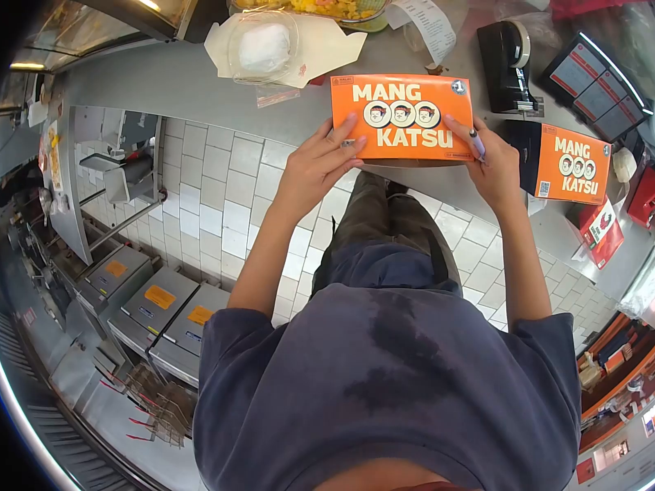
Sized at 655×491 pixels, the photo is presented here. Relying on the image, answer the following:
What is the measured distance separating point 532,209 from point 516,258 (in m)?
0.204

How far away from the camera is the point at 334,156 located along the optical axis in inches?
10.78

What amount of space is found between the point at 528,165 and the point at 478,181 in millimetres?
122

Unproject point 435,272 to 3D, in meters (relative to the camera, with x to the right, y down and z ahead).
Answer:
(0.196, 0.050, 0.427)

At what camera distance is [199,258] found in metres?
1.851

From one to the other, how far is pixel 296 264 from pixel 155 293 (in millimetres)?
1112

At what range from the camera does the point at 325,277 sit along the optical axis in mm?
553

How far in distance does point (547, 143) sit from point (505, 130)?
0.116 meters

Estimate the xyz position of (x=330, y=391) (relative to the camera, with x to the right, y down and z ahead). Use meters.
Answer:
(-0.001, 0.125, 0.190)

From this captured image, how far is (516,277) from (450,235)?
3.694 feet

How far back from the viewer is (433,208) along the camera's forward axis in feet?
4.229

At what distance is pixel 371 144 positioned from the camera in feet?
0.929

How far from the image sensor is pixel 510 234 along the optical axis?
0.866 ft

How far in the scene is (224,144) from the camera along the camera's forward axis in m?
1.316

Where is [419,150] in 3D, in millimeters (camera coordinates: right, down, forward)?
(106, -112, 266)

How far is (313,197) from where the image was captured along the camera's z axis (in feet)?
1.006

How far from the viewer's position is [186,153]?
139.8 cm

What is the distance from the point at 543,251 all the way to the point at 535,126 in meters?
0.327
